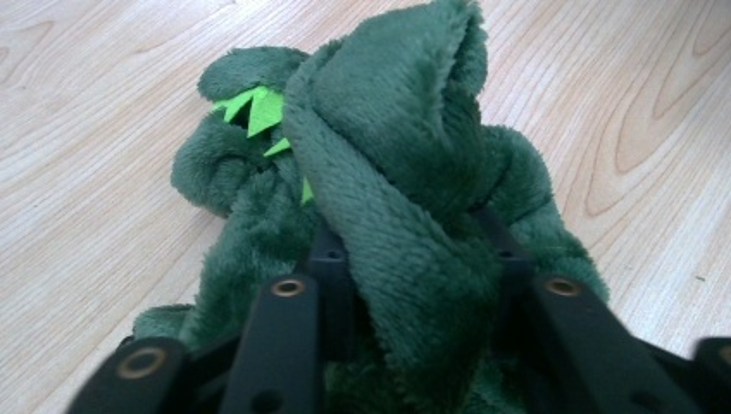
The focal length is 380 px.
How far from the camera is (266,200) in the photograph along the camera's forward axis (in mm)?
108

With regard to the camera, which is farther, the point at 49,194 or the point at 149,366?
the point at 49,194

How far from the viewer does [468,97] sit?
0.09m

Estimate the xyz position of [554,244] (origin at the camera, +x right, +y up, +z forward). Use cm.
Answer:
(4.9, -1.0, 9.7)

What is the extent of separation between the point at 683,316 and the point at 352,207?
6.35 inches

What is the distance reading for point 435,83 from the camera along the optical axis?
0.08 meters

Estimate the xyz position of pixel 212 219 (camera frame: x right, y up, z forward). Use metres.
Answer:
(-0.067, -0.005, 0.163)

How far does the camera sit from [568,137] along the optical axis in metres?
0.18

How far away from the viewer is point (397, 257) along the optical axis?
2.90 inches

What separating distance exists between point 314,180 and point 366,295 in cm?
2.8

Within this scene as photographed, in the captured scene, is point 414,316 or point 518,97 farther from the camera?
point 518,97

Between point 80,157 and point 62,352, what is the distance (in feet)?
0.28

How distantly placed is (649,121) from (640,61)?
3.7cm

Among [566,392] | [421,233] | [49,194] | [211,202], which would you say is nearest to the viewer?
[566,392]

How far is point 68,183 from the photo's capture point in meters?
0.17

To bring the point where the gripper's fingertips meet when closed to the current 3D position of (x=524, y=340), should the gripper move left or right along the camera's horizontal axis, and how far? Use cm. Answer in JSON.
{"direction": "right", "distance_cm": 2.1}

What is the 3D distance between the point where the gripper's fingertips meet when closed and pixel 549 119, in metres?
0.12

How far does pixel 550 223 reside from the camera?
10.1cm

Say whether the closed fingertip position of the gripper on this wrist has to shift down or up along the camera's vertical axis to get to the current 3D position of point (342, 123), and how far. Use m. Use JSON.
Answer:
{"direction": "up", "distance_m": 0.026}

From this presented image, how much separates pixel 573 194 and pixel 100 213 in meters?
0.21

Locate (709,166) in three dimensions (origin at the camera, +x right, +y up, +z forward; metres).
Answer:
(0.164, 0.019, 0.177)

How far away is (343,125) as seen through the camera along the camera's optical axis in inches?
3.26

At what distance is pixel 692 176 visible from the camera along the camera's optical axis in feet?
0.57

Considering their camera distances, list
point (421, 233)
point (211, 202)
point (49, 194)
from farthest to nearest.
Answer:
1. point (49, 194)
2. point (211, 202)
3. point (421, 233)

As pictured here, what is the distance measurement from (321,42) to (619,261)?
176mm

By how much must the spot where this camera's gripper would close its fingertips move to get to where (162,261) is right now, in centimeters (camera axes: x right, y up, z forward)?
(-9.5, -1.5, 4.3)
